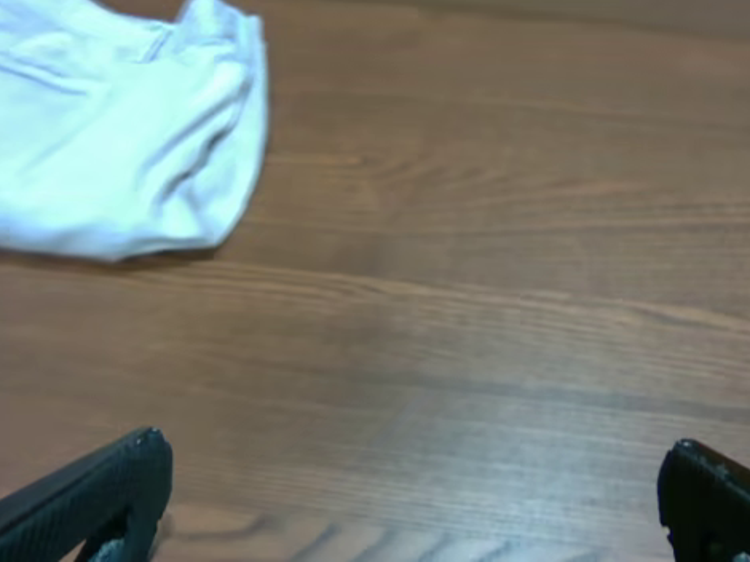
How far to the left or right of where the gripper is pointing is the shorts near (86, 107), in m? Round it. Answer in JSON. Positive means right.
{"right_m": -0.25}
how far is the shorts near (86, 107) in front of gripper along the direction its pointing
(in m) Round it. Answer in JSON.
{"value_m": 0.34}
